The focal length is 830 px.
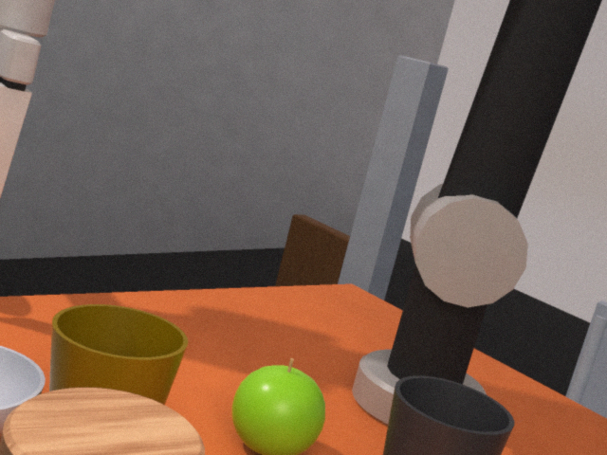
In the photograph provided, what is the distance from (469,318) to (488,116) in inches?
6.80

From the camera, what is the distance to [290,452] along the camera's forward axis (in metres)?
0.600

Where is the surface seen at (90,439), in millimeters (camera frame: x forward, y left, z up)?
(290, 74, -74)

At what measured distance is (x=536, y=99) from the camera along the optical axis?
0.669m

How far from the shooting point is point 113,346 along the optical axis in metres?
0.567

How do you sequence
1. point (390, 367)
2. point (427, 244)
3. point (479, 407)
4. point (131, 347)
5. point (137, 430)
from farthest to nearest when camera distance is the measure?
point (390, 367) > point (427, 244) > point (131, 347) > point (479, 407) > point (137, 430)

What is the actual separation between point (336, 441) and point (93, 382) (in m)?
0.245

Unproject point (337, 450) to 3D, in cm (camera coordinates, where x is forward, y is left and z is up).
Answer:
(65.3, -2.6, -17.5)

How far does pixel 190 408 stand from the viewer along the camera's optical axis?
66.3 centimetres

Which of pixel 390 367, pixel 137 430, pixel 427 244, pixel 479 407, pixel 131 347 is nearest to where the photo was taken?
pixel 137 430

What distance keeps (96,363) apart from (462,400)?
0.231 metres

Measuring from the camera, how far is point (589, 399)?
175.1 cm

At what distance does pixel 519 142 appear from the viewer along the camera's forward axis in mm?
677

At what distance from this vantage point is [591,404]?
5.737 ft

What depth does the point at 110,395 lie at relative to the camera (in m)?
0.325

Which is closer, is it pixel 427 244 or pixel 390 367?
pixel 427 244

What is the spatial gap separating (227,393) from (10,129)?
0.939ft

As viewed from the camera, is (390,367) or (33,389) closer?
(33,389)

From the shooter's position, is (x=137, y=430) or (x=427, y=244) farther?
(x=427, y=244)

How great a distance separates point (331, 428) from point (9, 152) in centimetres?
35.6

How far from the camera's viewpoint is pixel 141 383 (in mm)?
500

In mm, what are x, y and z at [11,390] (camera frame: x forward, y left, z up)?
(583, 204, -114)
